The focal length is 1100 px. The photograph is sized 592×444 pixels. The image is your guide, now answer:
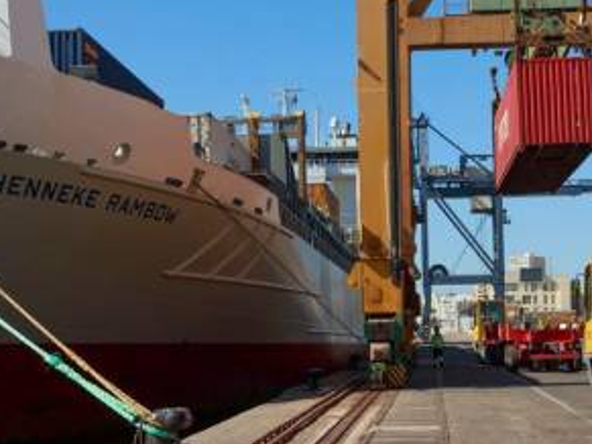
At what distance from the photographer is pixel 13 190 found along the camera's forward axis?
16.1 metres

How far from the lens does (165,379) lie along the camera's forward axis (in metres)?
21.4

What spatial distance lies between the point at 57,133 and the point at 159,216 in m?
3.45

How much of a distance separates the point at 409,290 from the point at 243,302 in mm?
4869

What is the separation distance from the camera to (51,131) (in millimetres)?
16460

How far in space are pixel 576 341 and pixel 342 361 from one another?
1212 centimetres

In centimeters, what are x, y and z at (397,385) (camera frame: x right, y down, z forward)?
(243, 392, 2611)

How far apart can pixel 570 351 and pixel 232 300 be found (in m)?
15.7

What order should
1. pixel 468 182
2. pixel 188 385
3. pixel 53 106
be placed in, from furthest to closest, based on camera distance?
pixel 468 182
pixel 188 385
pixel 53 106

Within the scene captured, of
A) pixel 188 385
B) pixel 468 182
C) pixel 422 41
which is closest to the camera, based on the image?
pixel 188 385

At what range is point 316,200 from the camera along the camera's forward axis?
5263 centimetres

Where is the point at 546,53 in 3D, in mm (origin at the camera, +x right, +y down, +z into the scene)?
(5700, -3811, 25187)

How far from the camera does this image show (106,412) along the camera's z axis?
1964cm

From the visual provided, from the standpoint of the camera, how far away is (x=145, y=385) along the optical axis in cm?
2073

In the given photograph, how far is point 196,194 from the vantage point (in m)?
20.9

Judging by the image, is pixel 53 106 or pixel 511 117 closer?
pixel 53 106

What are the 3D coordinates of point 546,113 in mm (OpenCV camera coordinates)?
(5494, -2378, 24228)

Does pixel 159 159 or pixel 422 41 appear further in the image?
pixel 422 41

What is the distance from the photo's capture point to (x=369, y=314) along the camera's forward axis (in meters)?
24.9

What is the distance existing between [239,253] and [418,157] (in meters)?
43.0

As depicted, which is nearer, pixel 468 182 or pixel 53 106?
pixel 53 106

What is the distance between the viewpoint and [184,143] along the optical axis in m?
20.2

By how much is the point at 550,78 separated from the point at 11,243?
1319 centimetres
